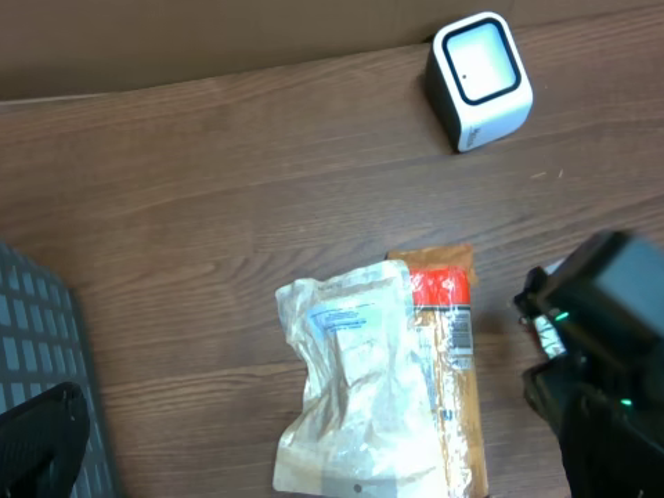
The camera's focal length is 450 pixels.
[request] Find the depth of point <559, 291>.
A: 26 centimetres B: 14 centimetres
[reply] A
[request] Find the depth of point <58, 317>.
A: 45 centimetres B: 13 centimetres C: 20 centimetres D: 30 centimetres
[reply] A
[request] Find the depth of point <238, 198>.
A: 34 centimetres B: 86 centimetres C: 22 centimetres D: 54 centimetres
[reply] D
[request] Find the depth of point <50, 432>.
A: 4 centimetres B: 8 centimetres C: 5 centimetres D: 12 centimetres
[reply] B
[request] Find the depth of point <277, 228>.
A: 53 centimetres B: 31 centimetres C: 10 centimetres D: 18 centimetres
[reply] A
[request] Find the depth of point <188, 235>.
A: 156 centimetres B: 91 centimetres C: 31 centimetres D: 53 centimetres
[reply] D
